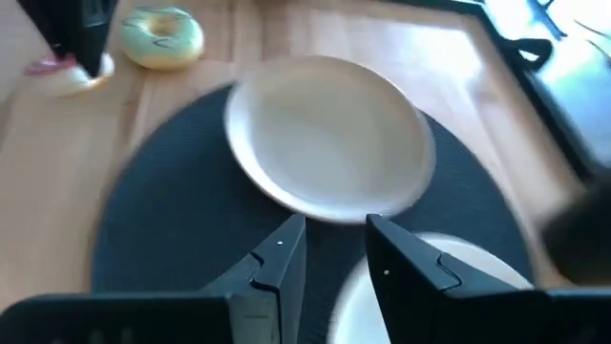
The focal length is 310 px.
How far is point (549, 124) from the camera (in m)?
0.409
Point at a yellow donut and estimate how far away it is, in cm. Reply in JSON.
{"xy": [162, 33], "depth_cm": 32.5}
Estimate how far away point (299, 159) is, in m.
0.300
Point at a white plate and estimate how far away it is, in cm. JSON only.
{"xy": [327, 129], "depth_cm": 32.7}
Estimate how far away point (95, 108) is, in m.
0.291
